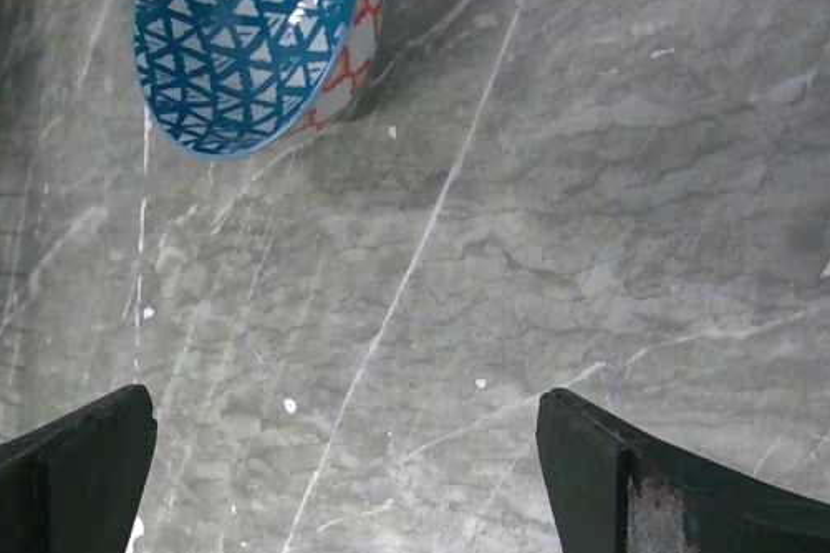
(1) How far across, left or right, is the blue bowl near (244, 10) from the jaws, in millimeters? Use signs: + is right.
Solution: -53
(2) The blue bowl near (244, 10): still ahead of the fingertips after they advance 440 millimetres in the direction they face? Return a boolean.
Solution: false
